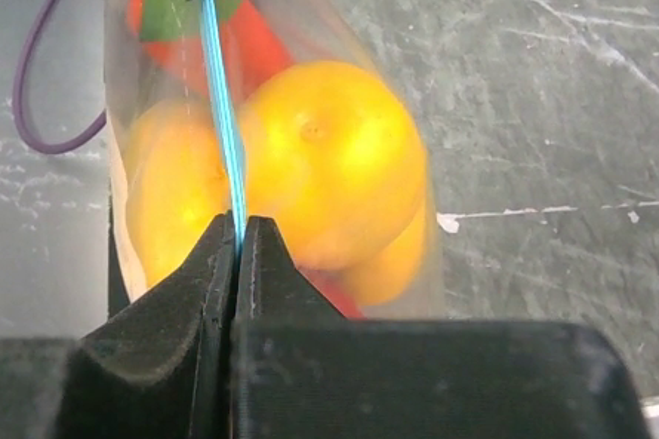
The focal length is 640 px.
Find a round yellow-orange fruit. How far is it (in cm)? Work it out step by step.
Pixel: (328, 129)
Edges: (262, 86), (396, 235)
Apparent size = sqrt((396 - 262)**2 + (235 - 86)**2) = 200 px
Physical size ~ 7.0 cm
Distance from the camera = focal length * physical size / apparent size = 640 * 7.0 / 200 = 22.4 cm
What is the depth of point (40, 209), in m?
0.490
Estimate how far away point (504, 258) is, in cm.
44.5
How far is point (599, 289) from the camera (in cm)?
43.2
